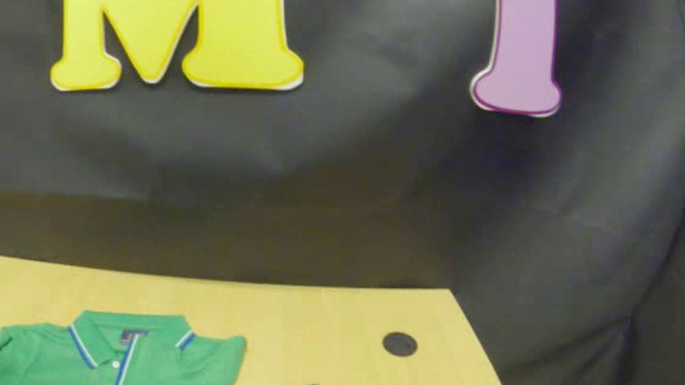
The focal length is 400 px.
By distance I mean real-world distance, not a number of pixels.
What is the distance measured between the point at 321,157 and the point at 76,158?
0.343 metres

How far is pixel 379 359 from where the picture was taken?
1.635 feet

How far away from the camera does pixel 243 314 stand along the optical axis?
1.756ft

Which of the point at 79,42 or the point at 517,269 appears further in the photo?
the point at 517,269

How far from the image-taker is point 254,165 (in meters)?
0.490

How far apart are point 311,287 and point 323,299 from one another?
0.128 feet

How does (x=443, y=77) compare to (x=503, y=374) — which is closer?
(x=443, y=77)

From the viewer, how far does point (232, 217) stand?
20.81 inches

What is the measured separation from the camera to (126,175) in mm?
468

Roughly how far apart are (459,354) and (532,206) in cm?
28.0

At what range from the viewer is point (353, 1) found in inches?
17.03

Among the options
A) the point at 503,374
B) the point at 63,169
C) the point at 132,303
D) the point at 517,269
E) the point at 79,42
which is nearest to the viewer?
the point at 79,42

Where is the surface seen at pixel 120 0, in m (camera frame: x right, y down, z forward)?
(-0.257, -0.298, 0.387)

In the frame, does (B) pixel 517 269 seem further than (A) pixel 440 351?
Yes

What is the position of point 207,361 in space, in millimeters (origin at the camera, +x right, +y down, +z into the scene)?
(-157, 241, 418)

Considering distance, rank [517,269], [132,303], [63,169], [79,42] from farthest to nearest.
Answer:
[517,269], [132,303], [63,169], [79,42]

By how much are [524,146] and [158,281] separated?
24.73 inches

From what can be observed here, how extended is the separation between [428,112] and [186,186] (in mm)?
342

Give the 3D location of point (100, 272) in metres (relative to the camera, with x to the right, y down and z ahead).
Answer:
(-0.403, 0.153, 0.547)

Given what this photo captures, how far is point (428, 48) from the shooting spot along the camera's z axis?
0.459 m

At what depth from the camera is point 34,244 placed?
0.502 meters

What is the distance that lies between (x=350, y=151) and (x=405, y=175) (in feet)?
0.288

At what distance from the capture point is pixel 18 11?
0.357m
